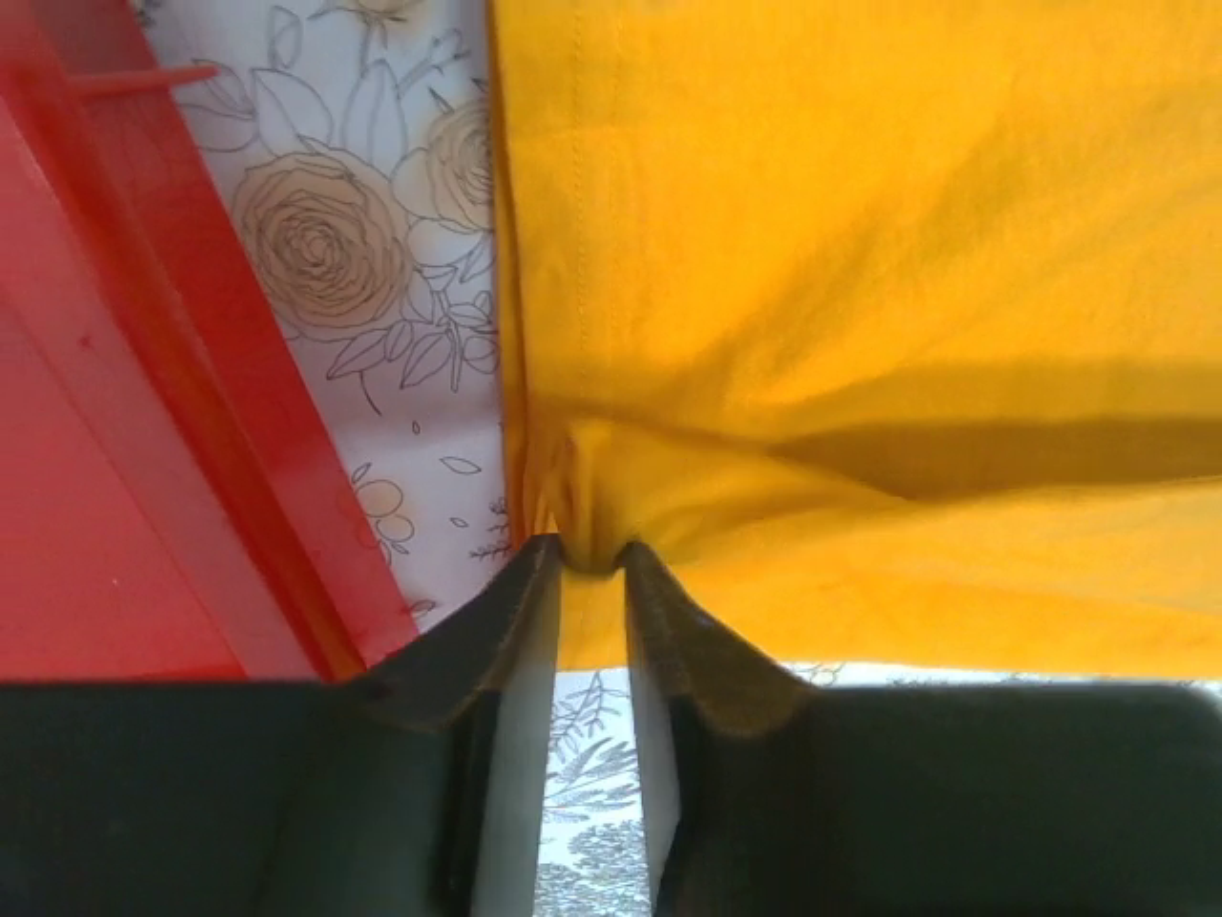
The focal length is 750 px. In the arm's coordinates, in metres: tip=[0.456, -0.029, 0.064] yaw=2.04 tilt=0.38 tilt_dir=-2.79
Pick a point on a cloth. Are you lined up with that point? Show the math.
Cloth: at (860, 281)
Where the gripper would land: (586, 503)
Offset right in the image ≈ 0.063 m
Offset up in the image ≈ 0.043 m
Image right, in the arm's axes = (cos(yaw), sin(yaw)) = (cos(2.04), sin(2.04)) = (-0.452, 0.892)
Image up, in the arm's axes = (-sin(yaw), cos(yaw)) = (-0.892, -0.452)
Move = offset right × image right + offset up × image up = 0.063 × (-0.452, 0.892) + 0.043 × (-0.892, -0.452) = (-0.067, 0.037) m
Target = tip + move = (0.456, -0.029) + (-0.067, 0.037) = (0.389, 0.008) m
Length of the move = √((-0.067)² + 0.037²) = 0.077 m
Lined up (within 0.02 m)? 0.077 ≥ 0.02, so no
